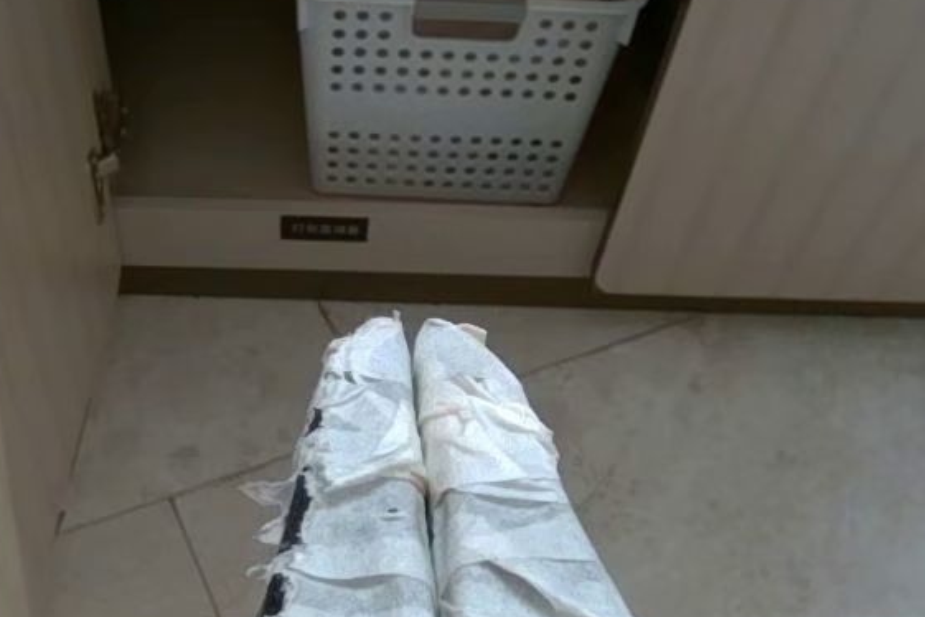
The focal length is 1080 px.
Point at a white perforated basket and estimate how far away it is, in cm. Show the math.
Location: (454, 83)
Opposite edges: (303, 72), (629, 36)
Apparent size = √((629 − 303)² + (72 − 36)²) = 328 px
True size ≈ 24.2 cm
Depth = focal length × true size ÷ apparent size = 1080 × 24.2 ÷ 328 = 79.7 cm
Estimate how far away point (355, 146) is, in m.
0.887
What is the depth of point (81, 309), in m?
0.784
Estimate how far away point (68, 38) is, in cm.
70.6
